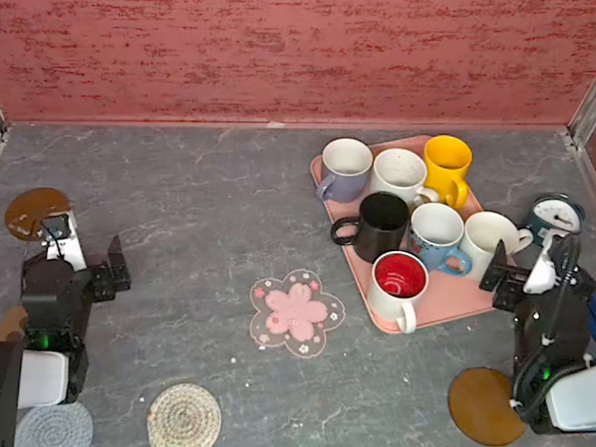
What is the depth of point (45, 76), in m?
1.189
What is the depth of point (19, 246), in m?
1.068
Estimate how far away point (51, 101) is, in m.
1.231
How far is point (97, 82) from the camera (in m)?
1.187
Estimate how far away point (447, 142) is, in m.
1.091
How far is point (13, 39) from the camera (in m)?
1.117
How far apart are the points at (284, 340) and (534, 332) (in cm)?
36.6
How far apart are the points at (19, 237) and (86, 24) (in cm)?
39.3
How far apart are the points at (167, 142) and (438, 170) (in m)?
0.522
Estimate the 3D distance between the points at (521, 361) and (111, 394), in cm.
56.7
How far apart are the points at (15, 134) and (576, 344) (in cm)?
104.7
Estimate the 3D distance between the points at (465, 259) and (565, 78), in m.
0.473
